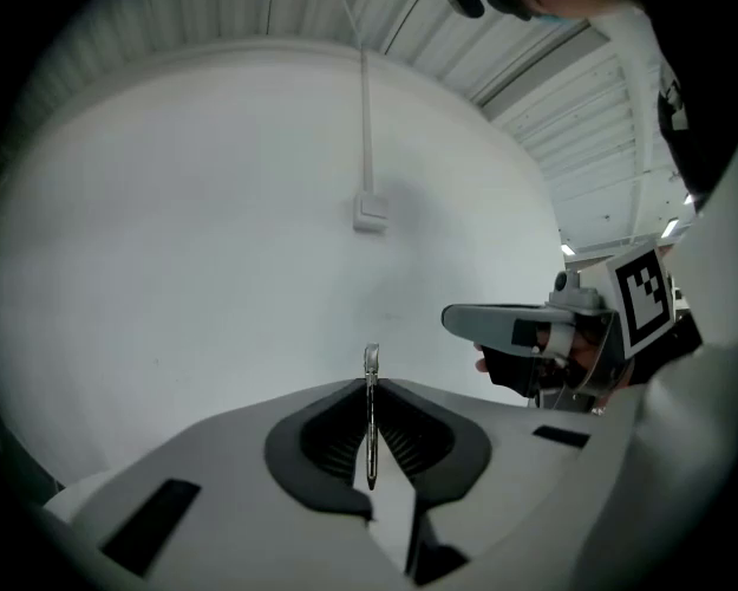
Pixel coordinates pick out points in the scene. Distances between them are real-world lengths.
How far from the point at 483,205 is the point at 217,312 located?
0.948 metres

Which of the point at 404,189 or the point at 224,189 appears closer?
the point at 224,189

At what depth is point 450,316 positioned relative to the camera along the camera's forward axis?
0.148 meters

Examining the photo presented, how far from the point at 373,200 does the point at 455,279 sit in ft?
1.125

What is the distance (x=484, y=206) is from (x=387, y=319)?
646 millimetres

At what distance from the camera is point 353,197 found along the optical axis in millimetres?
421

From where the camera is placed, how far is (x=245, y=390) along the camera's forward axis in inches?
12.25

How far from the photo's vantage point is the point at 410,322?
0.462 meters

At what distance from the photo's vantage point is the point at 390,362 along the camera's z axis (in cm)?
43.6

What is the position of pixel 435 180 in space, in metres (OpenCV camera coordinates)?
(0.228, -0.397, 0.530)

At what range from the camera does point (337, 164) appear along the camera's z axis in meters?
0.408

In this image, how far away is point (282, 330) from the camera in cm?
35.0

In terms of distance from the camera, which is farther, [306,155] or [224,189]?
[306,155]

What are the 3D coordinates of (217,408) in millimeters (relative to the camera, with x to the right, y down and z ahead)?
(-333, 250, 282)

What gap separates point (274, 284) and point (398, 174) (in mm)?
467

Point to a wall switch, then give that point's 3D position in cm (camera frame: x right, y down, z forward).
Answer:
(370, 210), at (0.3, -19.6, 38.9)

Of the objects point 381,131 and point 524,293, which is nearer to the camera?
point 381,131

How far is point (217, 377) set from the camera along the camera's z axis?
0.291 meters
